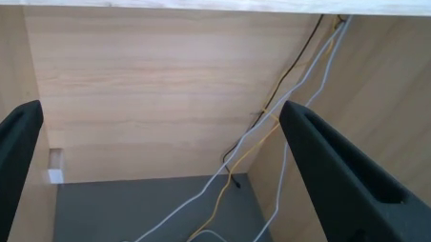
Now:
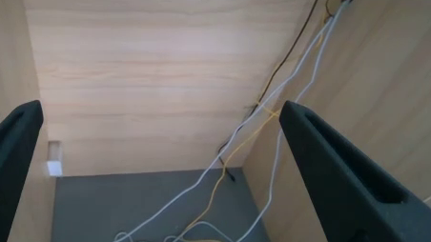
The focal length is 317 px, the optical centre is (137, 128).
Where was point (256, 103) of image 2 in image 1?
[263, 110]
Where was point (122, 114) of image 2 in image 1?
[125, 122]
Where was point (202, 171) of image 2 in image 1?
[208, 177]
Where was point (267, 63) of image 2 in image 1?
[275, 69]
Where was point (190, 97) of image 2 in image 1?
[194, 104]
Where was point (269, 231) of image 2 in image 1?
[276, 240]
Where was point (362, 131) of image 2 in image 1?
[376, 141]
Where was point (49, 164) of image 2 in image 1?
[49, 172]
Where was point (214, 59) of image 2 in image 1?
[219, 65]
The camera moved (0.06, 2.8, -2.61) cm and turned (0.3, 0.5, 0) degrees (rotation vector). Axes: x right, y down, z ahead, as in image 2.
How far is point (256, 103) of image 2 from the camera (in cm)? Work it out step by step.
Same point in image 1: (263, 110)
Lens distortion: small
Corrected for the turn = (263, 110) rotated by (-0.3, -0.5, 0) degrees = (260, 112)
Shift in y = 112 - 103 = 9 px, too small to triangulate
Depth ~ 101.9 cm
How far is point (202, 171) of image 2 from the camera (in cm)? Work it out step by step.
Same point in image 1: (208, 177)
Lens distortion: small
Corrected for the turn = (208, 177) rotated by (-0.3, -0.5, 0) degrees = (205, 179)
Shift in y = 179 - 171 = 8 px, too small to triangulate
Depth ~ 123.4 cm
